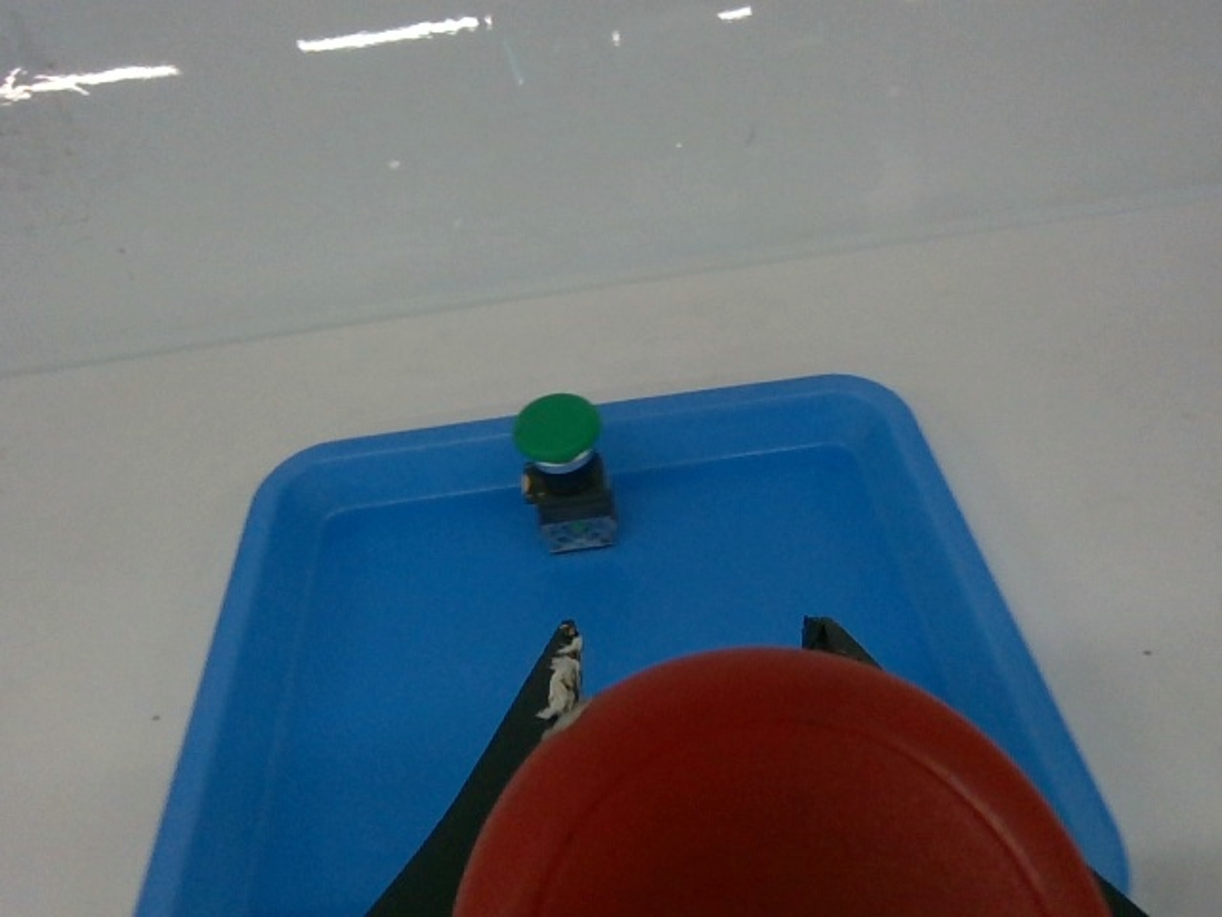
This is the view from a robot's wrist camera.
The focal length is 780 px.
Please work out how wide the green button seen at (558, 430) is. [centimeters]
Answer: 3.7 cm.
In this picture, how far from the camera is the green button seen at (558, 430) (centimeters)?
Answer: 32.8 cm.
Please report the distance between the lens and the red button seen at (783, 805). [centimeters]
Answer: 6.3 cm.
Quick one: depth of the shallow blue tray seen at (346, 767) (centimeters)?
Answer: 31.9 cm.
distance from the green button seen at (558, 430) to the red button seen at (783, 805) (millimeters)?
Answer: 273 mm.
